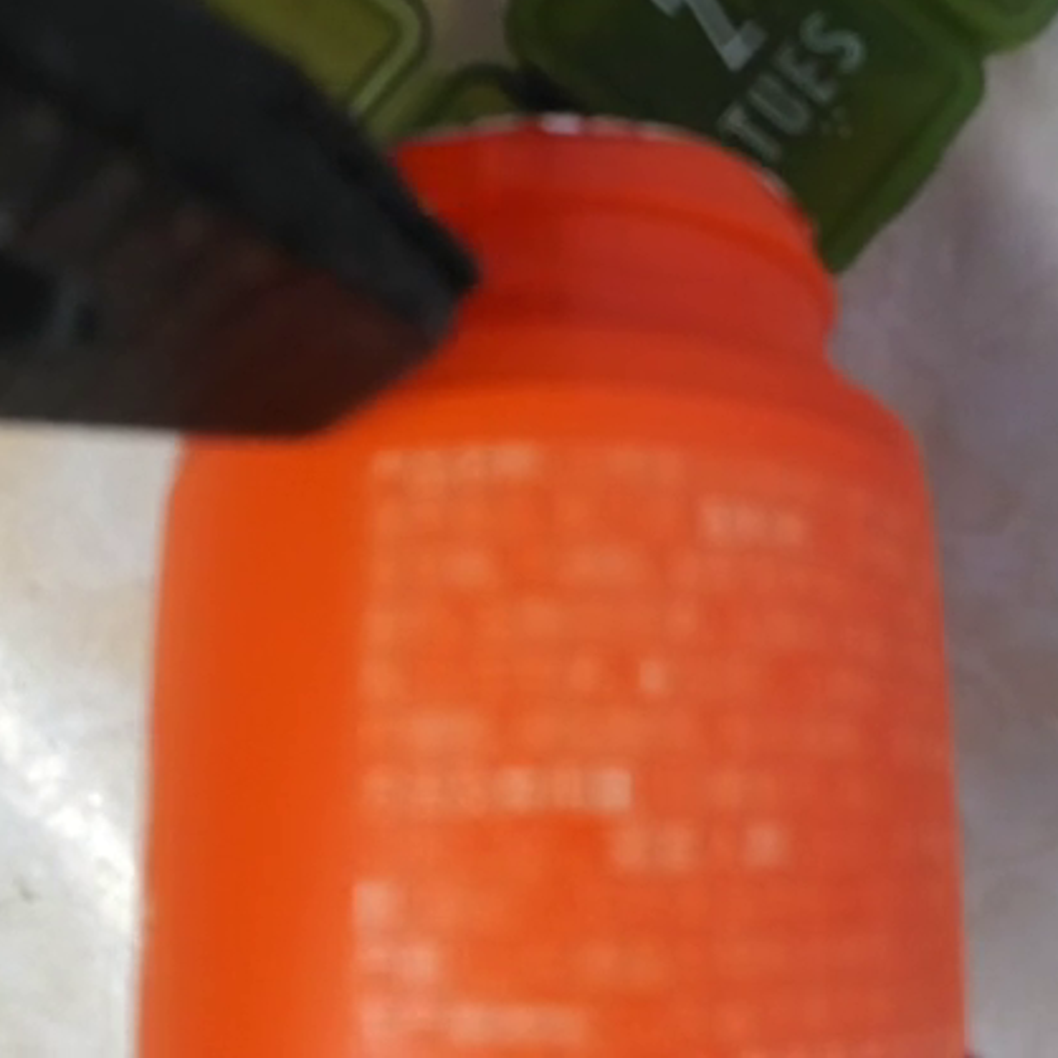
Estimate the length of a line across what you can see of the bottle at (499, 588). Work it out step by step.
Real span ≈ 4.6 cm
Opposite edges: (163, 588), (937, 588)
Apparent span = 937 − 163 = 774 px
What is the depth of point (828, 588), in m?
0.066
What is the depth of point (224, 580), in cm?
6.9
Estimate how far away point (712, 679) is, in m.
0.061
